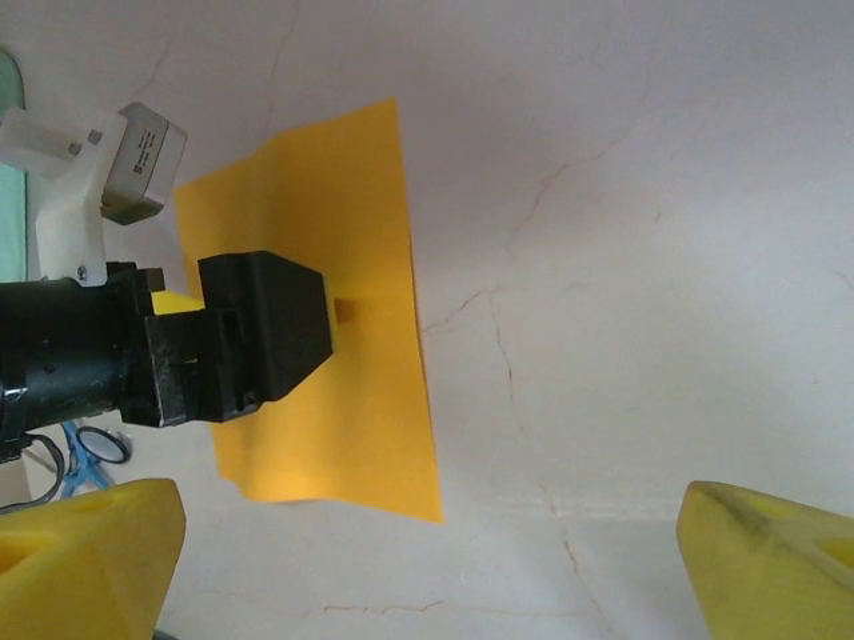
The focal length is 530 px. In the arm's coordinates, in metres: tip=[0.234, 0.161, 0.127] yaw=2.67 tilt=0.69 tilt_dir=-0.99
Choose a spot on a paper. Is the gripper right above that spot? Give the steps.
Paper: pixel (318, 196)
Going straight down, the gripper lands at: (621, 375)
Gap right in the picture ≈ -0.154 m
Gap up in the picture ≈ 0.071 m
Picture right, in the arm's axes = (cos(yaw), sin(yaw)) = (cos(2.67), sin(2.67)) = (-0.891, 0.454)
Picture up, in the arm's axes = (-sin(yaw), cos(yaw)) = (-0.454, -0.891)
Move = gap right × picture right + gap up × picture up = -0.154 × (-0.891, 0.454) + 0.071 × (-0.454, -0.891) = (0.105, -0.133) m
Target = tip + move = (0.234, 0.161) + (0.105, -0.133) = (0.339, 0.028) m
Length of the move = √(0.105² + (-0.133)²) = 0.169 m
Lined up (within 0.02 m)? 0.169 ≥ 0.02, so no
